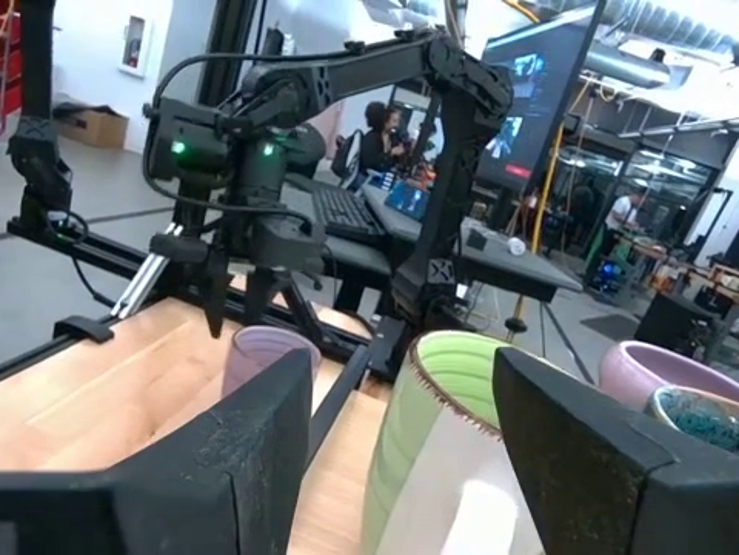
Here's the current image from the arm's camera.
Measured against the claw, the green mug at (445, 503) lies right.
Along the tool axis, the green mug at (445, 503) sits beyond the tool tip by 0.02 m.
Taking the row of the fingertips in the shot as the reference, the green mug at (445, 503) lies below it.
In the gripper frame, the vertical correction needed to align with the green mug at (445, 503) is 0.06 m down.
